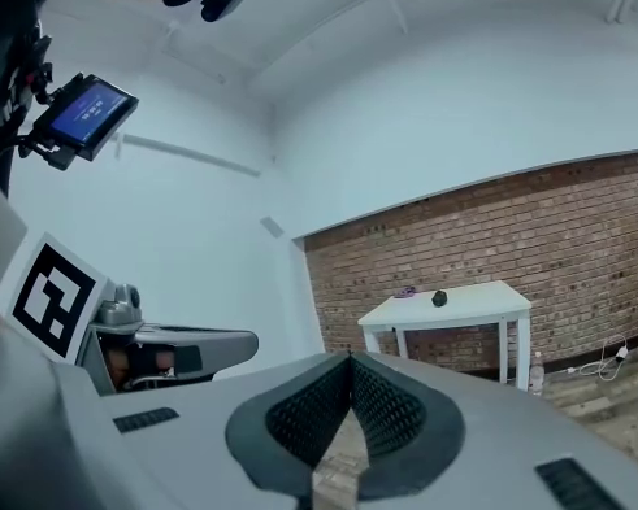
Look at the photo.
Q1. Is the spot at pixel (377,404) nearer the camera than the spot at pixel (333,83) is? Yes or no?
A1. yes

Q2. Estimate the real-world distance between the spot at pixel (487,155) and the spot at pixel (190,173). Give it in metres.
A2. 2.16

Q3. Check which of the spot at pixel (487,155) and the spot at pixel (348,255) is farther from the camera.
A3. spot at pixel (348,255)

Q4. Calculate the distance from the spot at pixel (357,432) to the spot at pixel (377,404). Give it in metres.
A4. 1.42

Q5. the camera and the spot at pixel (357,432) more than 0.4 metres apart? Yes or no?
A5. yes

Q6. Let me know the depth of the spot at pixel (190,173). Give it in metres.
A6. 1.40

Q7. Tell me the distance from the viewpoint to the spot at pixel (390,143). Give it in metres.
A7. 1.30

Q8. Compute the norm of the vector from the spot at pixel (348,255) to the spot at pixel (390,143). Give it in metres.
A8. 0.99

